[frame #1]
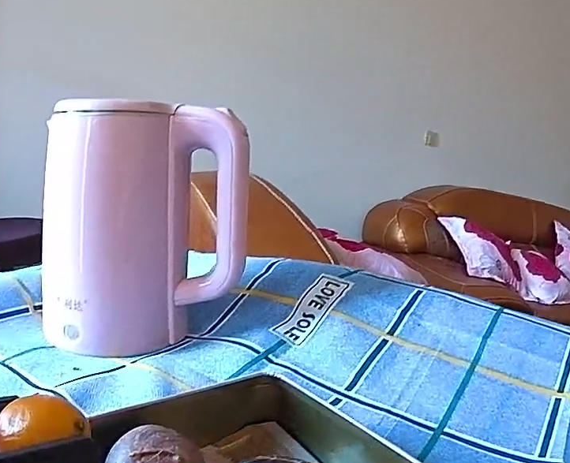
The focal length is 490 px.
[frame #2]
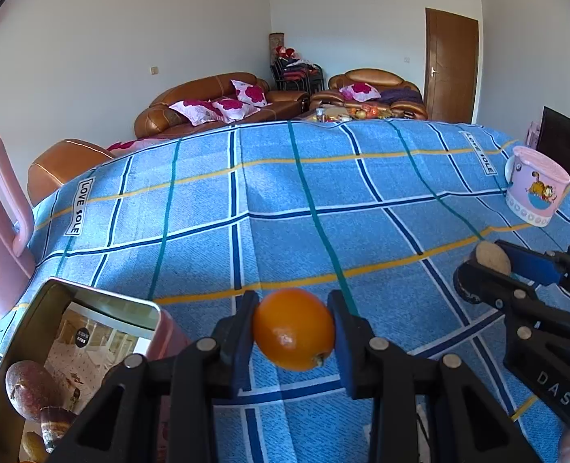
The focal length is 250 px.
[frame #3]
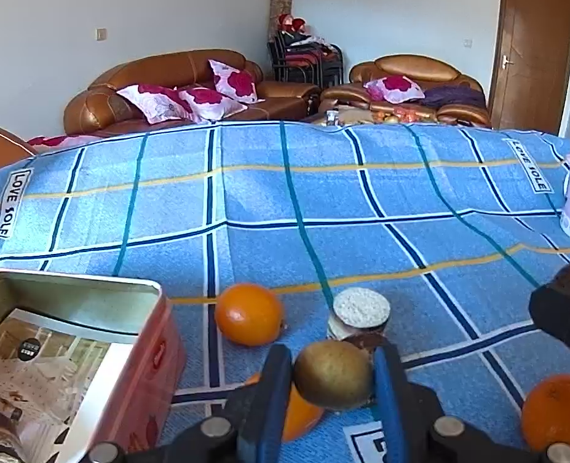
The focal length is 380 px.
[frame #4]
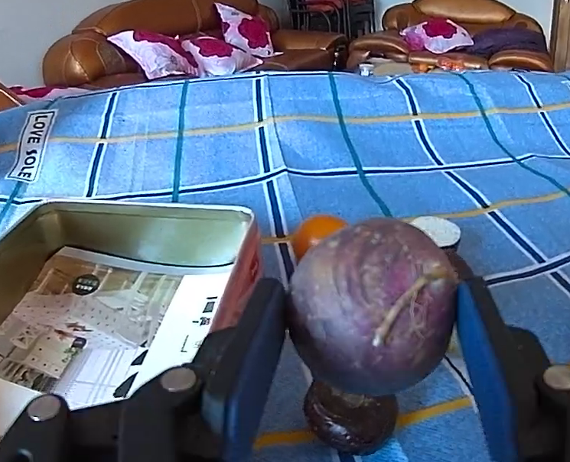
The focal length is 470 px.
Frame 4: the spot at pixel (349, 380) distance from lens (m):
0.11
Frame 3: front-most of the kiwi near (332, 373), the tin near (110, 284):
kiwi
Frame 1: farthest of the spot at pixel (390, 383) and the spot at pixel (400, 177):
spot at pixel (400, 177)
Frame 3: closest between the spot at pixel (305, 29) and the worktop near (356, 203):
worktop near (356, 203)
